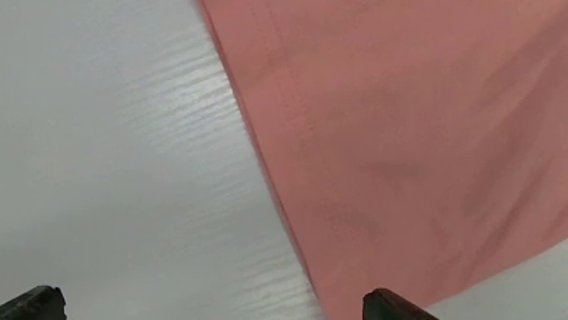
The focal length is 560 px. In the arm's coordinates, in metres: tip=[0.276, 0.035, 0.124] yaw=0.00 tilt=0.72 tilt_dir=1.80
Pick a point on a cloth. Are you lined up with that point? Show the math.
Cloth: at (451, 53)
Where the gripper would land, going straight down: (267, 220)
Error right in the image ≈ 0.075 m
Error up in the image ≈ 0.072 m
Image right, in the arm's axes = (cos(yaw), sin(yaw)) = (cos(0.00), sin(0.00)) = (1.000, 0.000)
Image up, in the arm's axes = (-sin(yaw), cos(yaw)) = (0.000, 1.000)
Move = error right × image right + error up × image up = 0.075 × (1.000, 0.000) + 0.072 × (0.000, 1.000) = (0.075, 0.072) m
Goal = tip + move = (0.276, 0.035) + (0.075, 0.072) = (0.351, 0.107) m
Distance to move = √(0.075² + 0.072²) = 0.104 m
Lined up (within 0.02 m)? 0.104 ≥ 0.02, so no
